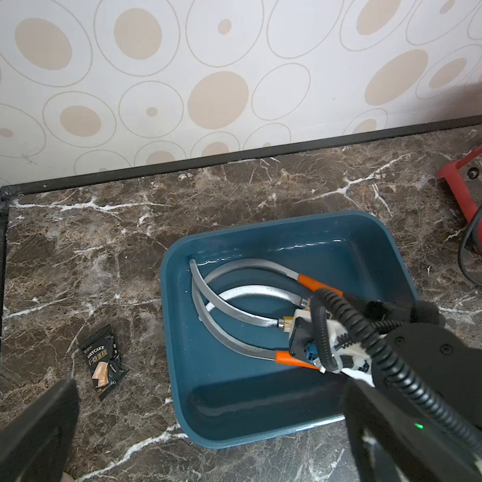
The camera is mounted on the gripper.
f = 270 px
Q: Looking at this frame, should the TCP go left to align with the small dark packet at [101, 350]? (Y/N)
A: Y
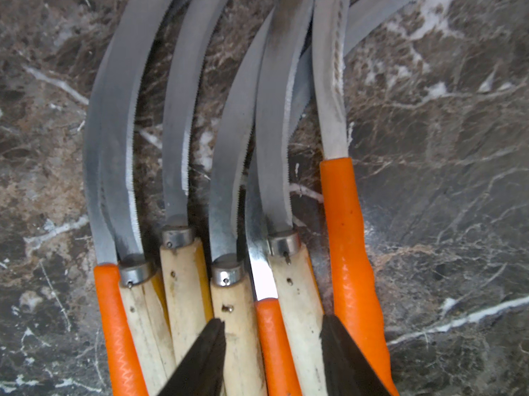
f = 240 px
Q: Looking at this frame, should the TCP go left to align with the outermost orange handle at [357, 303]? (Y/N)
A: N
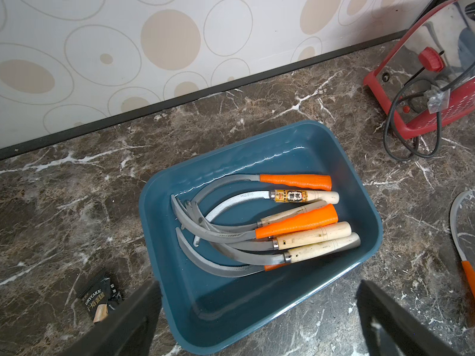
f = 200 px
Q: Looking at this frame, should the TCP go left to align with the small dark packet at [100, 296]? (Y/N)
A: Y
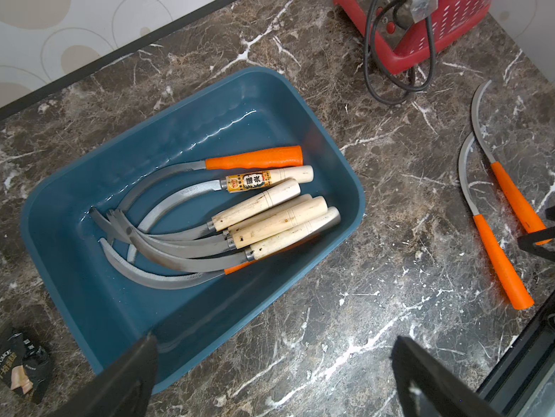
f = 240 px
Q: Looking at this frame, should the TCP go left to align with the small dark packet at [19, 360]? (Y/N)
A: Y
